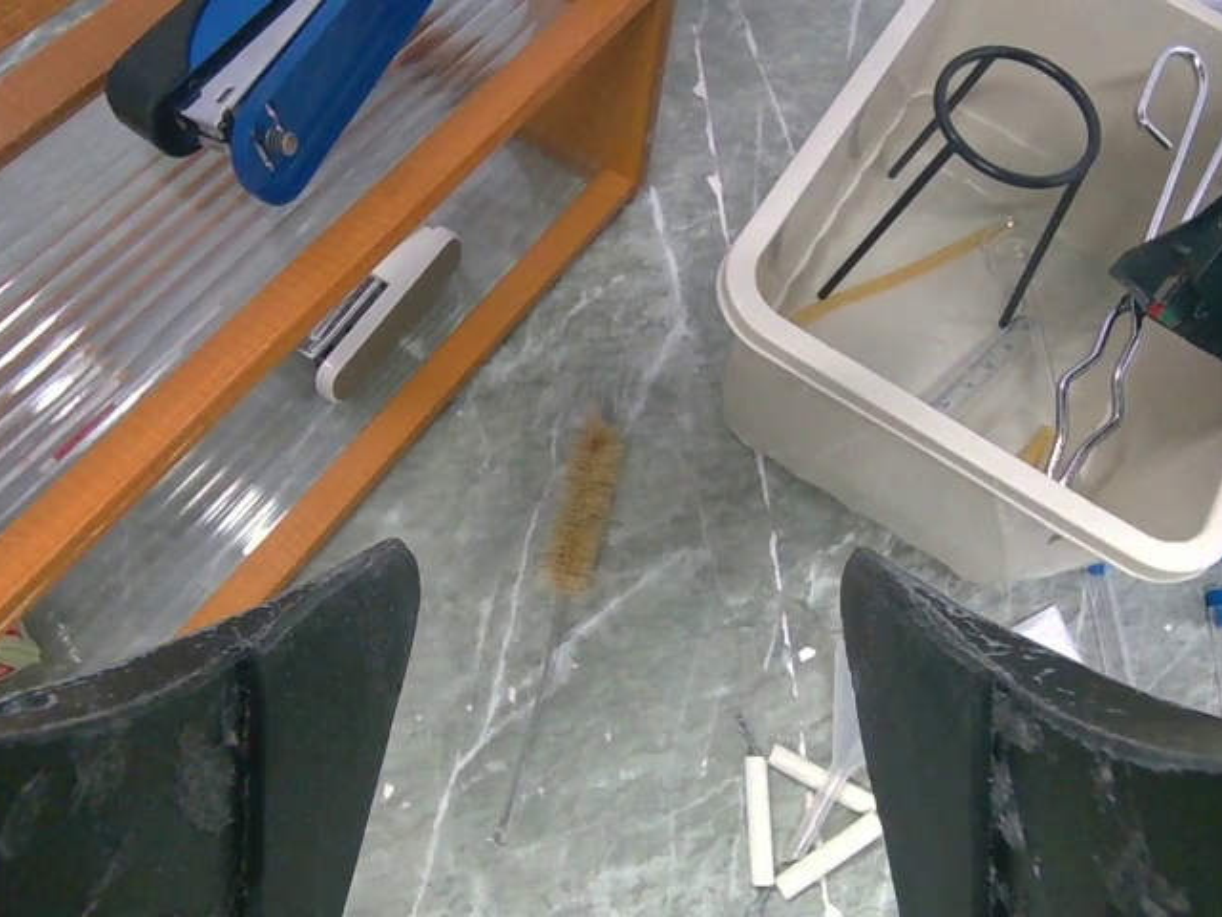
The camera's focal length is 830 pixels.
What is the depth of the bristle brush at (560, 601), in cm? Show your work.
Actual size ≈ 20.9 cm
Edge pixels: (503, 842), (604, 420)
Apparent size = √((604 - 503)² + (842 - 420)²) = 434 px
Distance from the camera = focal length · actual size / apparent size = 830 · 20.9 / 434 = 40.0 cm
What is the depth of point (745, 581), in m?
0.419
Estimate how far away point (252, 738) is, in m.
0.089
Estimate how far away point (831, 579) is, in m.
0.426
